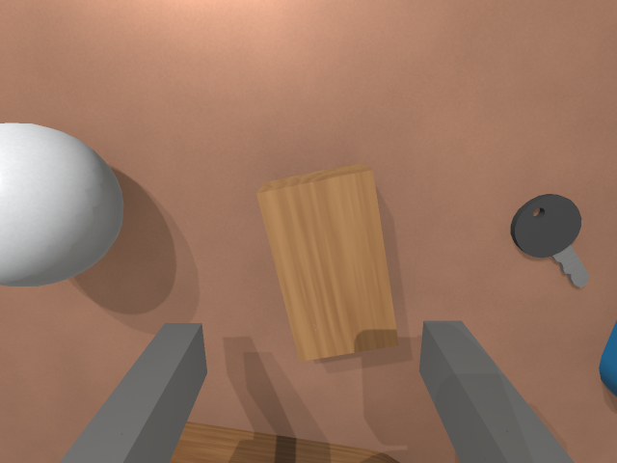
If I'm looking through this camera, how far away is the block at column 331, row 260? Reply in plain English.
Roughly 11.2cm.
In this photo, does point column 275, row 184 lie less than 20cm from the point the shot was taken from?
Yes
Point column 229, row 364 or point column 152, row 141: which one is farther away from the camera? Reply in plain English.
Point column 229, row 364, it's more distant.
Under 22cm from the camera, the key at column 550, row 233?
Yes
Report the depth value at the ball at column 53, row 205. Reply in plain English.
Somewhere near 8.7cm.
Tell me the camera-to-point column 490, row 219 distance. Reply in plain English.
Looks like 12.7cm.
